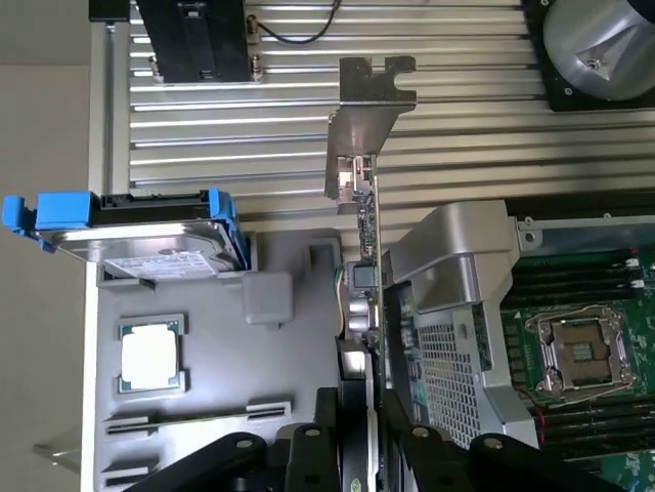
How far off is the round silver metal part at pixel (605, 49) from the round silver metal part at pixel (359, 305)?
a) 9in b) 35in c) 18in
c)
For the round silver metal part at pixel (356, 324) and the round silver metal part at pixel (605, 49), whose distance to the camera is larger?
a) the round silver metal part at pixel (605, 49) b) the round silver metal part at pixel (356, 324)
a)
